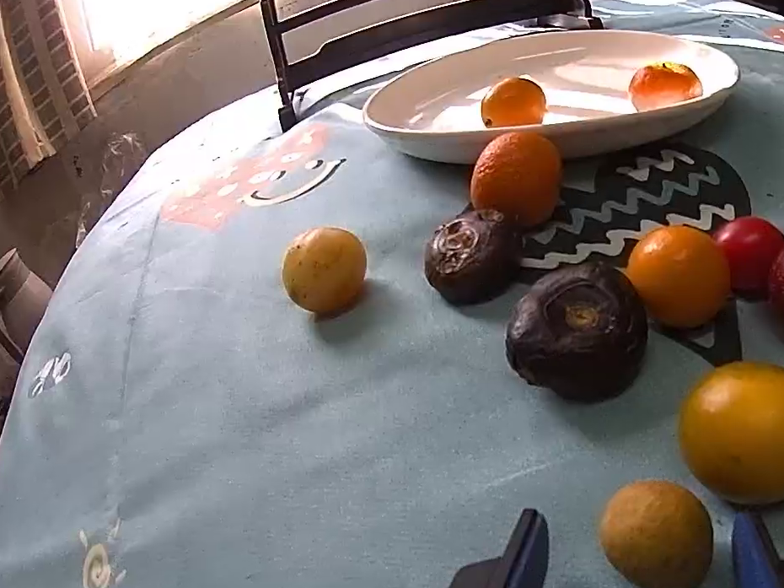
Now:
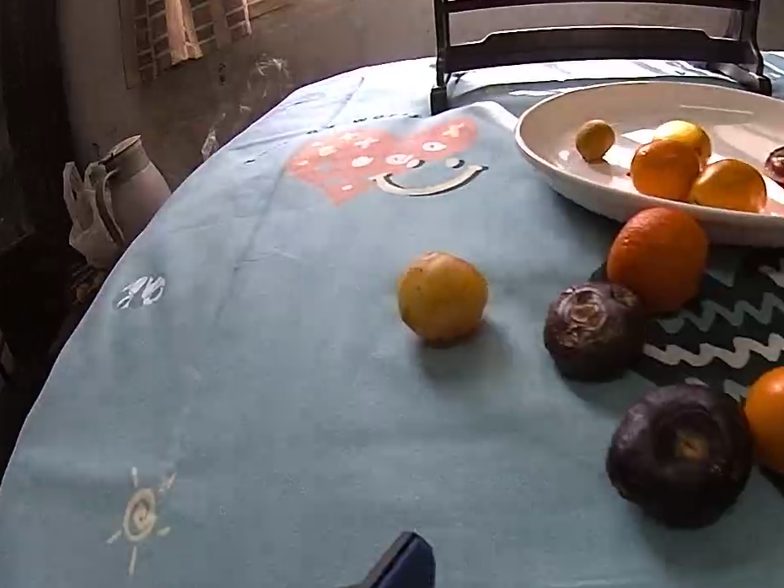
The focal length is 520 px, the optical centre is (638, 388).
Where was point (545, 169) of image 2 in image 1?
[396, 136]
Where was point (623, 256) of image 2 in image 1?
[483, 182]
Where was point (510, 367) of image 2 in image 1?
[401, 312]
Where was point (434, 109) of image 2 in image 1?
[284, 126]
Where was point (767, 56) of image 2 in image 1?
[595, 1]
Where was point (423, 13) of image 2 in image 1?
[257, 48]
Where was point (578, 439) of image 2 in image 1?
[478, 351]
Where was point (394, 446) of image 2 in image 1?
[310, 413]
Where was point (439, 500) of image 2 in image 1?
[363, 445]
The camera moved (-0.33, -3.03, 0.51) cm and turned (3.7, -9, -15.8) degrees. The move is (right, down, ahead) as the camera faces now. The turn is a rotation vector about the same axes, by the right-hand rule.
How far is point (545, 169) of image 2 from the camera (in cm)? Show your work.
Match in image 1: (396, 136)
Lens distortion: too large to triangulate
Estimated depth ~ 25.2 cm
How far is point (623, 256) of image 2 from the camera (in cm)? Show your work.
Match in image 1: (483, 182)
Lens distortion: too large to triangulate
Estimated depth ~ 21.3 cm
